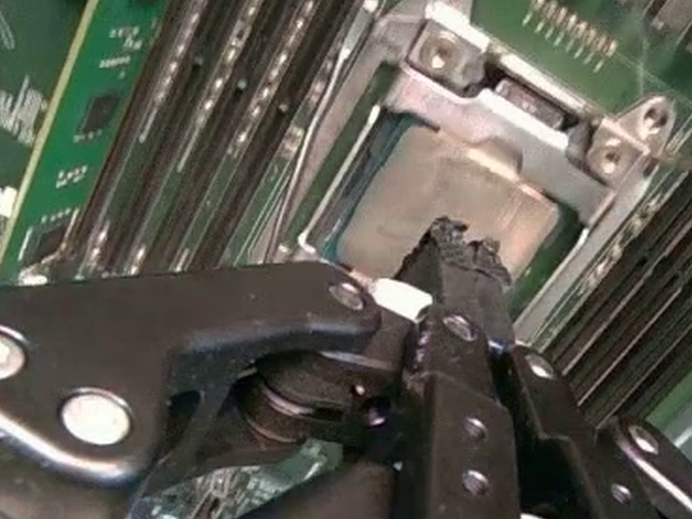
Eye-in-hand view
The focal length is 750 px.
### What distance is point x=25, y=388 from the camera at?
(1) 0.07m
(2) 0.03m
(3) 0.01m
1

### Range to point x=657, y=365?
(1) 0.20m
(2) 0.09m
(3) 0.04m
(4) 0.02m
1

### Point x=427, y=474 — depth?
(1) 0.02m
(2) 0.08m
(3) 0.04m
2

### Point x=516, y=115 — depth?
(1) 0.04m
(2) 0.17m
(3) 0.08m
2

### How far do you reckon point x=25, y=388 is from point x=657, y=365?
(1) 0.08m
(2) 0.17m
2

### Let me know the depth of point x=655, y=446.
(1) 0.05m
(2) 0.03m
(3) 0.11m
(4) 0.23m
3

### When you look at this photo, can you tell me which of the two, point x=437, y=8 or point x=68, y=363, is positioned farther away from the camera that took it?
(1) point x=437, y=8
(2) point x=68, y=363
1

